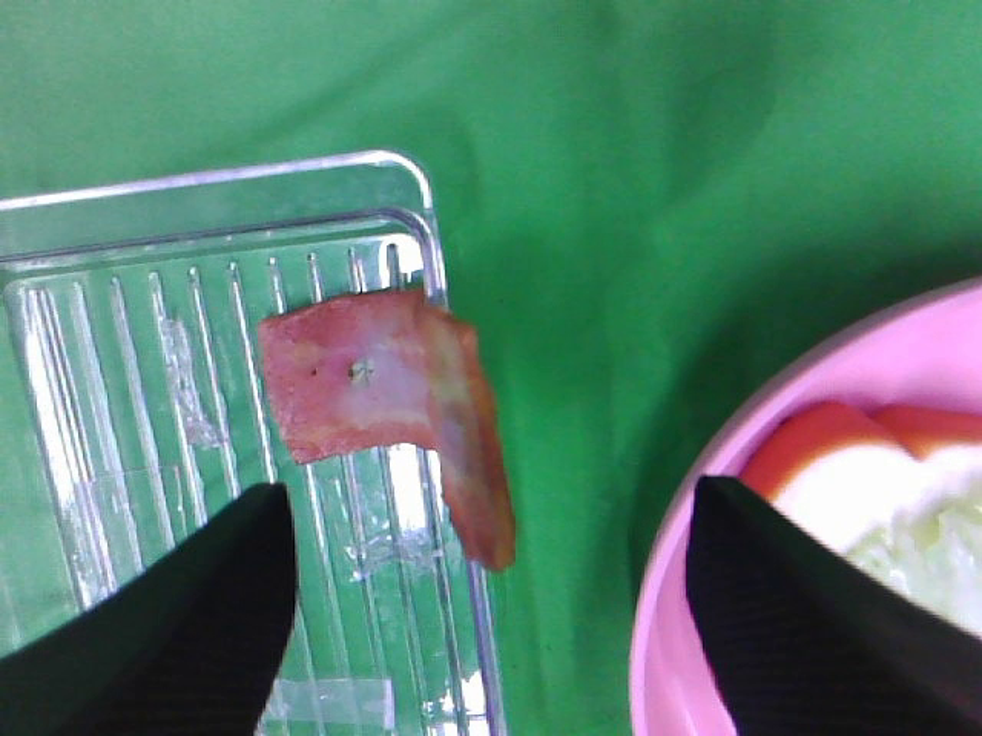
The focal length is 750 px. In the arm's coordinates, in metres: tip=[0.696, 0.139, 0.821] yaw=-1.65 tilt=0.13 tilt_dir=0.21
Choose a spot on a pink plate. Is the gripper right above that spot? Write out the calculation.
Pink plate: pixel (912, 353)
Going straight down, the gripper lands at: (488, 514)
Offset right in the picture ≈ 0.103 m
Offset up in the picture ≈ 0.012 m
Picture right, in the arm's axes = (cos(yaw), sin(yaw)) = (cos(-1.65), sin(-1.65)) = (-0.079, -0.997)
Picture up, in the arm's axes = (-sin(yaw), cos(yaw)) = (0.997, -0.079)
Move = offset right · picture right + offset up · picture up = 0.103 · (-0.079, -0.997) + 0.012 · (0.997, -0.079) = (0.004, -0.104) m
Goal = tip + move = (0.696, 0.139) + (0.004, -0.104) = (0.700, 0.035) m
Length of the move = √(0.004² + (-0.104)²) = 0.104 m
Lined up (within 0.02 m)? 0.104 ≥ 0.02, so no
